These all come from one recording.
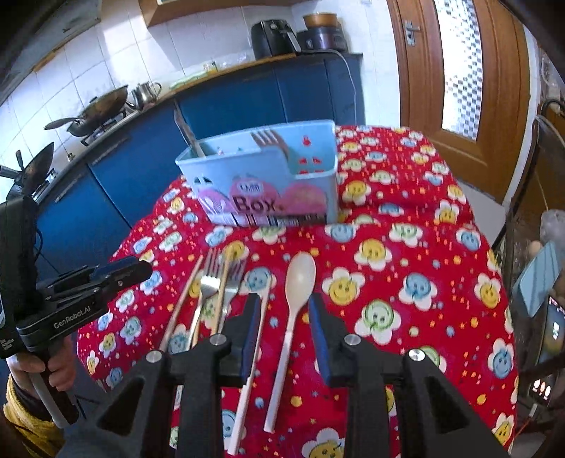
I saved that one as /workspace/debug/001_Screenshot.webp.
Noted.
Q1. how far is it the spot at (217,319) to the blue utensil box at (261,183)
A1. around 5.8 in

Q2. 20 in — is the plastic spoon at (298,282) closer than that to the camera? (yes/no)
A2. yes

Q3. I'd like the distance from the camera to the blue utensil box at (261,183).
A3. around 8.9 in

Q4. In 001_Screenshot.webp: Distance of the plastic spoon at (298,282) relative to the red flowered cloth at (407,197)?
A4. around 7.5 in

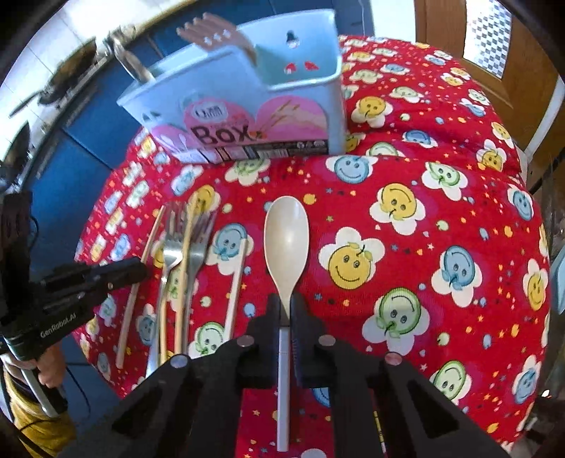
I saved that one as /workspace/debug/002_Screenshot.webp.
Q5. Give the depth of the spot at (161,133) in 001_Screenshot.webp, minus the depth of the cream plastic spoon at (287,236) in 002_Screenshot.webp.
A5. 18.1 in

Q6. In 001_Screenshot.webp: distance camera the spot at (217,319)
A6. around 7.7 in

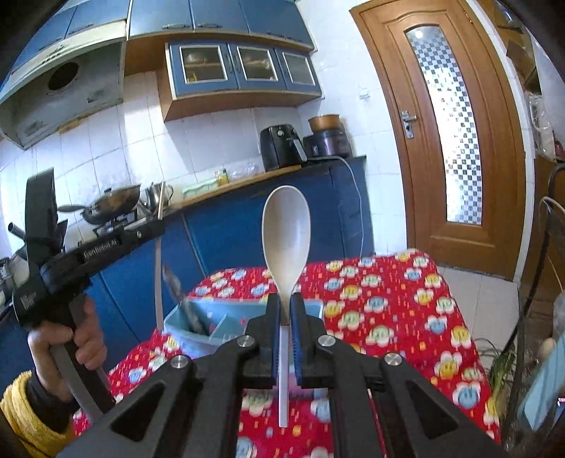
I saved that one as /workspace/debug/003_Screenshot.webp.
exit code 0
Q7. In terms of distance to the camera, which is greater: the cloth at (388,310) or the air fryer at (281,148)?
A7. the air fryer

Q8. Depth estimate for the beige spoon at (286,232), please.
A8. around 5.4 in

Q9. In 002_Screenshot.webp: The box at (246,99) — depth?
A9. around 4.6 in

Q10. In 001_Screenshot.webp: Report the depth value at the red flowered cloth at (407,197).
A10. around 10.1 in

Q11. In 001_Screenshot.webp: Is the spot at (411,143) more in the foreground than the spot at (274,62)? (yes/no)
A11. yes

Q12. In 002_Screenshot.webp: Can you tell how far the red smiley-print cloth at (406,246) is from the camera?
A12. around 4.7 in

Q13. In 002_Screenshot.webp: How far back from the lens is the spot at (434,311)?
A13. around 4.0 in

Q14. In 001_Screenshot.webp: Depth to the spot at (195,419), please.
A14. around 1.6 in

